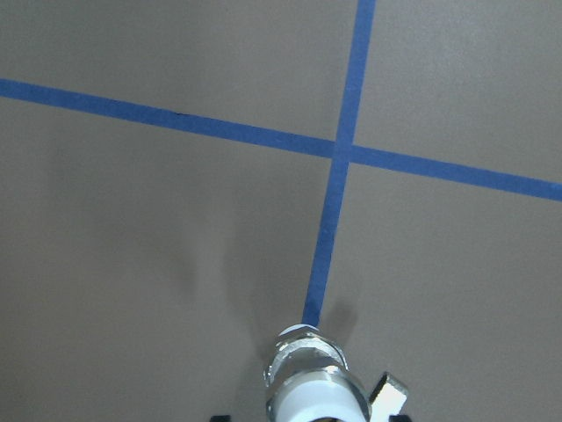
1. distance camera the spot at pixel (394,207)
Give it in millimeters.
233 mm
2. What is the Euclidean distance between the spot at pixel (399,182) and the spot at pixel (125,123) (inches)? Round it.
6 in
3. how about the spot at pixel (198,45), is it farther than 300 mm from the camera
no
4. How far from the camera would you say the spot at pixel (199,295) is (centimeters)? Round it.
23 cm
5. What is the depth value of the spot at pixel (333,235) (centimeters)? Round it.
23 cm
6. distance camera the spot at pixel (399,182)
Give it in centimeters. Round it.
23 cm
